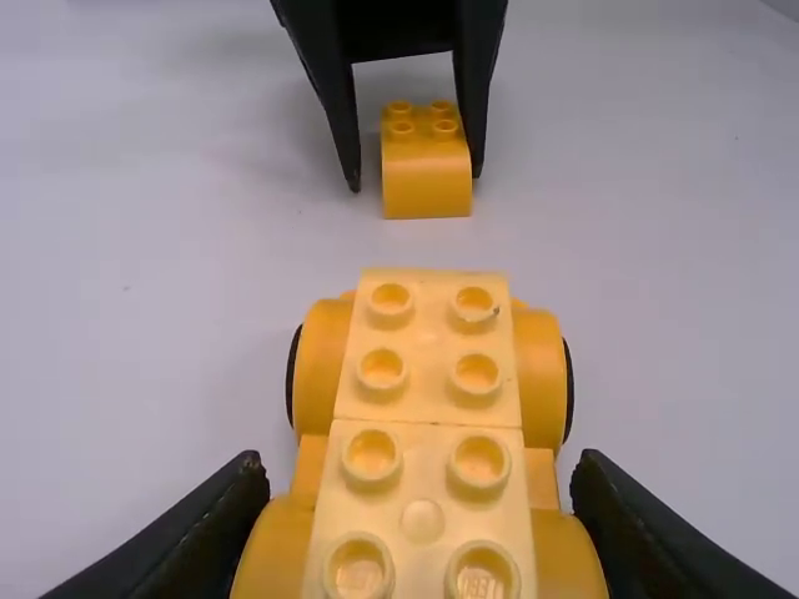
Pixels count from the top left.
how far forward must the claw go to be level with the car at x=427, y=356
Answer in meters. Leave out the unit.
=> 0.005
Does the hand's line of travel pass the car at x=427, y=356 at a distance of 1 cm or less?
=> No
